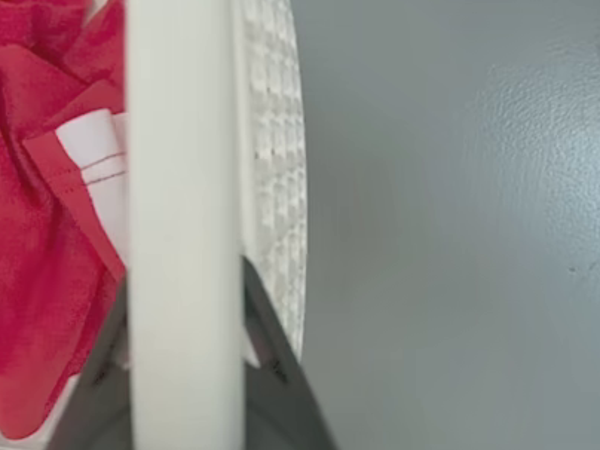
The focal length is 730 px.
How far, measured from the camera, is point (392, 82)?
33.1cm

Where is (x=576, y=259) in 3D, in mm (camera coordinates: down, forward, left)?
(15, 341, -118)

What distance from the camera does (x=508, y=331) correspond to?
1.130 ft

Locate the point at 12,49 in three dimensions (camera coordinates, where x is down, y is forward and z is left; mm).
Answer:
(-46, 182, 75)

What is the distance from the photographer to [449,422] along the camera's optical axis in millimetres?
347

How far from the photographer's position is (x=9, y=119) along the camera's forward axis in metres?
0.180

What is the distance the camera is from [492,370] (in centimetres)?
34.6

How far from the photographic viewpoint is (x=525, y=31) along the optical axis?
1.101 feet

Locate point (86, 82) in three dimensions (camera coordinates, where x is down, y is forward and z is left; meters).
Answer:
(-0.041, 0.200, 0.060)

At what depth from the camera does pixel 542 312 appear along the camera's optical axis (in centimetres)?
34.4

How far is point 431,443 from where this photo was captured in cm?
34.8

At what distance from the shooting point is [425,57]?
333 millimetres
